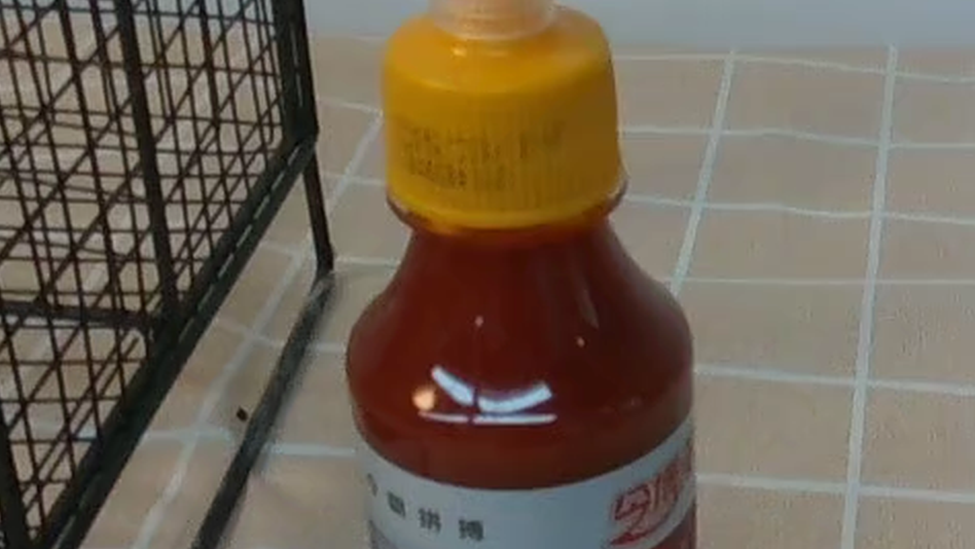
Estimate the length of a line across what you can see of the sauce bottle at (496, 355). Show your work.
Actual span ≈ 5.1 cm
Edges: (346, 359), (691, 351)
Span in the image = sqrt((691 - 346)^2 + (359 - 351)^2) = 345 px
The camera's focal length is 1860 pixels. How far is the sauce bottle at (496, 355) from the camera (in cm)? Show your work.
Depth = focal length * actual span / span in the image = 1860 * 5.1 / 345 = 27.5 cm
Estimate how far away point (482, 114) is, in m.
0.24
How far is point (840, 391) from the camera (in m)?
0.45
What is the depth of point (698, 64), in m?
0.60
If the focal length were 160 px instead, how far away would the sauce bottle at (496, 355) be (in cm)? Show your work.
Depth = focal length * actual span / span in the image = 160 * 5.1 / 345 = 2.4 cm
